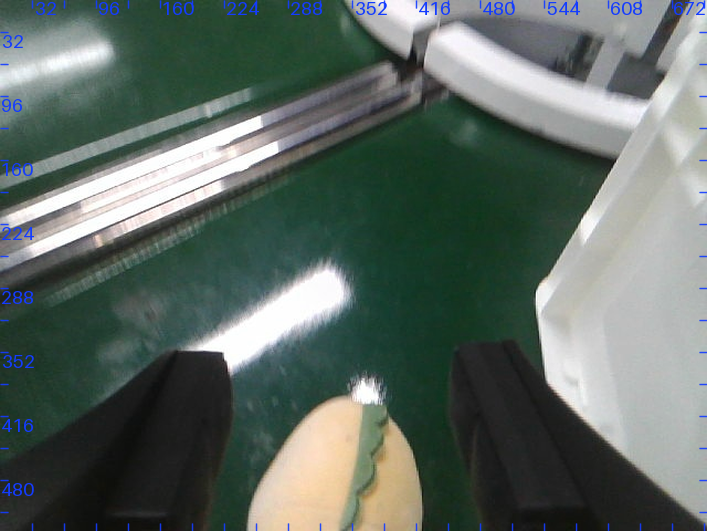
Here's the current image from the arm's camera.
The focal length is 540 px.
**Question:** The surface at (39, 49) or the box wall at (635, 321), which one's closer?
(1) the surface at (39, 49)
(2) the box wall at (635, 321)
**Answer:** 2

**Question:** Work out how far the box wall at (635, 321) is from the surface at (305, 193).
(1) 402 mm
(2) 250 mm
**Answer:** 2

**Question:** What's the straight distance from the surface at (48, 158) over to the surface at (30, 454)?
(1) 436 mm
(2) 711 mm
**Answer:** 1

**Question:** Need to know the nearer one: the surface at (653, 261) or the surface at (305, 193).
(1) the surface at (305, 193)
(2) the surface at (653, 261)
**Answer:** 2

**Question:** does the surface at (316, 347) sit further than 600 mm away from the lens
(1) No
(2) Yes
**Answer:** 1

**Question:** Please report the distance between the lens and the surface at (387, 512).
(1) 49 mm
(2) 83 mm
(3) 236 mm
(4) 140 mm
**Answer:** 3

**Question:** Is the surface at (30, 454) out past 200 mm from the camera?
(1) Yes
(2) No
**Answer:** 2

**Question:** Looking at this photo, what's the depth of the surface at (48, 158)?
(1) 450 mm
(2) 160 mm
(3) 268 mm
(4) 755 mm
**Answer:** 1

